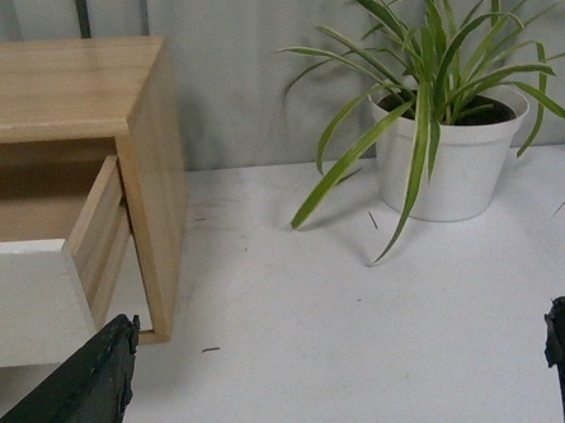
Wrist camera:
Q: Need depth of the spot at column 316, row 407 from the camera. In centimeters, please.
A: Approximately 40.2 cm.
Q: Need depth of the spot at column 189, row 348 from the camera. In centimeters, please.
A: Approximately 45.3 cm.
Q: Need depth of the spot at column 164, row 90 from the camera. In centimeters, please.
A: Approximately 53.2 cm.
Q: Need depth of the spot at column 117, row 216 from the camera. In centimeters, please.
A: Approximately 34.7 cm.
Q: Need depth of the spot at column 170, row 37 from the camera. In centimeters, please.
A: Approximately 61.3 cm.
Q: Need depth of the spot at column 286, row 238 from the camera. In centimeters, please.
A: Approximately 59.3 cm.
